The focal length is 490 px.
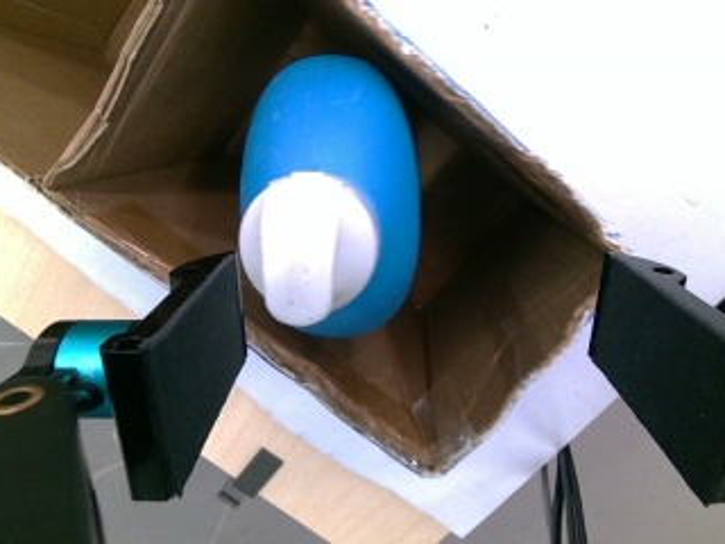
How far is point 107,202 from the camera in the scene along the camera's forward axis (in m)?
0.160

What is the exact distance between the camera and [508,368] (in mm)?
165

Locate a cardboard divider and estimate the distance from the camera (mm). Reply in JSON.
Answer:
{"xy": [105, 125], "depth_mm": 142}

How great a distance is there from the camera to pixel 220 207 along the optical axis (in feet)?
0.727

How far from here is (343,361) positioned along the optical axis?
181mm

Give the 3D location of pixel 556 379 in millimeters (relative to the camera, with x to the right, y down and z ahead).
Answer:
(129, 72, 324)

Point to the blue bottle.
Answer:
[334,193]

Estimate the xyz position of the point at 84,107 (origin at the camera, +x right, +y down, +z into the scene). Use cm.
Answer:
(-11.9, -7.1, 21.4)

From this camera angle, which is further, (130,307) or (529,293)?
(130,307)

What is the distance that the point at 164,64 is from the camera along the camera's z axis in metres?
0.153

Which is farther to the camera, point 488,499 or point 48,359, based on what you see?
point 488,499

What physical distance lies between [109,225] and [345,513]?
30.2cm

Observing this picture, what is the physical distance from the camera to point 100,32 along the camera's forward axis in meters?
0.279

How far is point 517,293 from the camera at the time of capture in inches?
7.89

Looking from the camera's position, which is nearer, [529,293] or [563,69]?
[529,293]

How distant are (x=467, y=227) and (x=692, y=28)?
162mm

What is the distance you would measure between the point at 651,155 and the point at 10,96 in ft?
1.022

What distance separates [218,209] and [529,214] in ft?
0.513

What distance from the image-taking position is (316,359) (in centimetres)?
16.9
